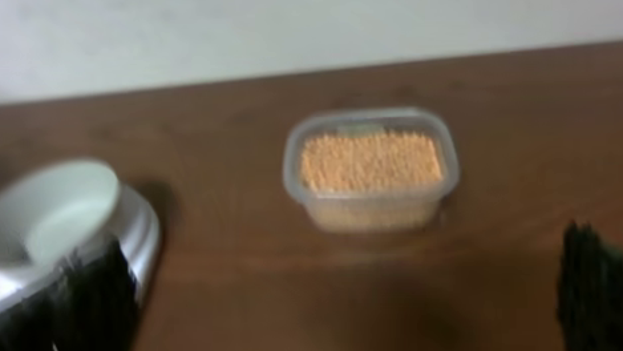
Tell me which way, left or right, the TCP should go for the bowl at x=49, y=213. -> Going by the photo, left.
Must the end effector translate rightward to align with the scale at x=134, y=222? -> no
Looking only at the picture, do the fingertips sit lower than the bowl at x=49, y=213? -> Yes.
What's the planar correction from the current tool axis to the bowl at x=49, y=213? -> The sideways and vertical offset from the gripper's axis to the bowl at x=49, y=213 is 0.278 m left and 0.182 m down.
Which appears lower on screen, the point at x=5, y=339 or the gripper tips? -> The point at x=5, y=339 is lower in the photo.
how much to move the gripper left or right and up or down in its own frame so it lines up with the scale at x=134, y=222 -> Move the gripper 0.193 m left and 0.187 m down.
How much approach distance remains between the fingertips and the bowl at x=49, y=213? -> 0.264 m more.
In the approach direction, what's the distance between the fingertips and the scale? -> That'd be 0.258 m.
